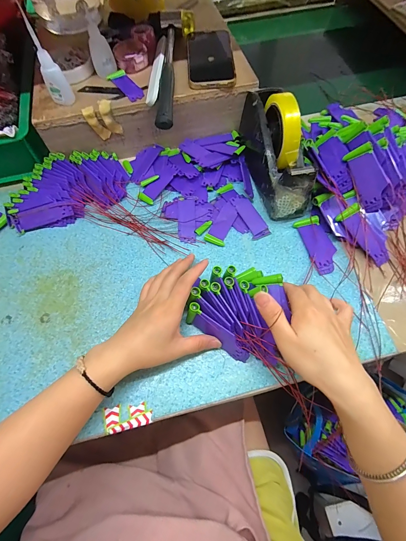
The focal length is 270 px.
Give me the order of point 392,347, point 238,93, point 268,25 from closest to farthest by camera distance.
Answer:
1. point 392,347
2. point 238,93
3. point 268,25

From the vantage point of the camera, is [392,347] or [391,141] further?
[391,141]

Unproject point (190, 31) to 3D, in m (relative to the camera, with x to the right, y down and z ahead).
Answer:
(-0.022, -0.419, 0.476)

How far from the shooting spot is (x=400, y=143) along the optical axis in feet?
1.248

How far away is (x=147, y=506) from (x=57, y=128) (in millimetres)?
571

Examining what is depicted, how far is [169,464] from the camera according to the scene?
0.435 metres

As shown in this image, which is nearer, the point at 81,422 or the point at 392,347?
the point at 81,422

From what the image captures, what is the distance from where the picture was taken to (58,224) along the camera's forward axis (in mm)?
418

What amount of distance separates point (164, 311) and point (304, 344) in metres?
0.150

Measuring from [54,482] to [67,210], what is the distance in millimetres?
425

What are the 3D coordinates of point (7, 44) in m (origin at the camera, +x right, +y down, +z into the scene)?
(-0.362, -0.419, 0.502)

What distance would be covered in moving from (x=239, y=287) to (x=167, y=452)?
0.323 metres

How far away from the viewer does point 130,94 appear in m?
0.410

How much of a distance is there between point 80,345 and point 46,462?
12.1cm

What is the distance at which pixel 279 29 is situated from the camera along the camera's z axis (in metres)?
0.749

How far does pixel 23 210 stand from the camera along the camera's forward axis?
0.411 m

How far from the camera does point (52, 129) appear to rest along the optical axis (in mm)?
415

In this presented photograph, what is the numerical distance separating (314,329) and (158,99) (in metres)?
0.374

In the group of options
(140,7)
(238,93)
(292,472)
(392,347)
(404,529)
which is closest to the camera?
(404,529)

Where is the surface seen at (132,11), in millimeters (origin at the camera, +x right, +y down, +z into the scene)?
(-131, -482, 504)

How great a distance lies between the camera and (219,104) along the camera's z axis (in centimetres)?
44.1

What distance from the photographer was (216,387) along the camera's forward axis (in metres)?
0.318

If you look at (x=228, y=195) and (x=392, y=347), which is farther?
(x=228, y=195)
